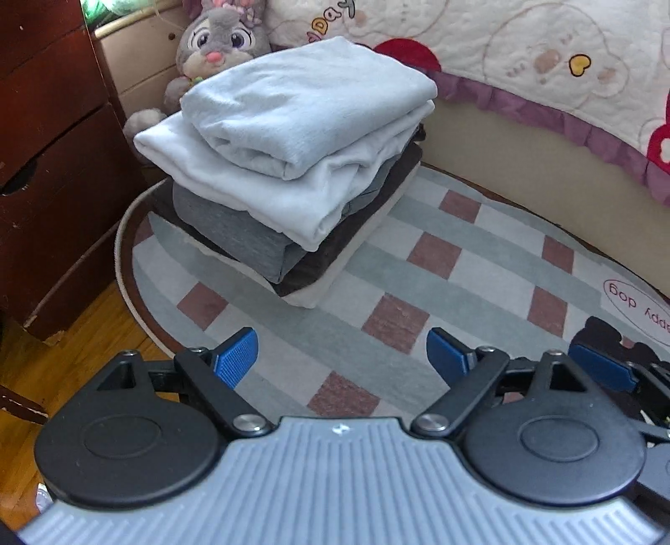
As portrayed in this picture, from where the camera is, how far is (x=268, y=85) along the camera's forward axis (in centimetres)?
28.2

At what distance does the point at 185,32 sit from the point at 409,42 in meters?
0.49

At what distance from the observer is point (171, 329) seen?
1.315 feet

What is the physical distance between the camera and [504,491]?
0.04m

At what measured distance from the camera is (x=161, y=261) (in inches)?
17.98

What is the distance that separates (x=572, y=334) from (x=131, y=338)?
27.49 inches

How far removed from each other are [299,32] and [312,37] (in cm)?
3.6

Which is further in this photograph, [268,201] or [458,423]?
[268,201]

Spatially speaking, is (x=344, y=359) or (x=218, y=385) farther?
(x=344, y=359)

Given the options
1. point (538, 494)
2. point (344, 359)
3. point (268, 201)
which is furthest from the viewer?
point (344, 359)

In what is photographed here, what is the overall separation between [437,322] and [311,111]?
314 mm

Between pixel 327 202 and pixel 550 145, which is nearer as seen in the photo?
pixel 327 202

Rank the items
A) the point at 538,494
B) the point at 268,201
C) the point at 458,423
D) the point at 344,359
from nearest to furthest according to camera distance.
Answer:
the point at 538,494
the point at 458,423
the point at 268,201
the point at 344,359

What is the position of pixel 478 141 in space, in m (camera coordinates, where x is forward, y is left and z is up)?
(0.477, -0.241, 0.225)

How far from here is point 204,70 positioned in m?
0.49

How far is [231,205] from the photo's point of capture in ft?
0.83

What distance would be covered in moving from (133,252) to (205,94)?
33.2 centimetres

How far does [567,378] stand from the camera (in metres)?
0.08

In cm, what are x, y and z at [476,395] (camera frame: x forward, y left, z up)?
(7.3, -3.6, -3.3)

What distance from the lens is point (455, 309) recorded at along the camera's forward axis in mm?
431

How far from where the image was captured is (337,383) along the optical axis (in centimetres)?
36.6

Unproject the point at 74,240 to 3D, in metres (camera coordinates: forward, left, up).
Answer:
(0.365, 0.429, 0.047)

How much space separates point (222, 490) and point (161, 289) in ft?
1.55
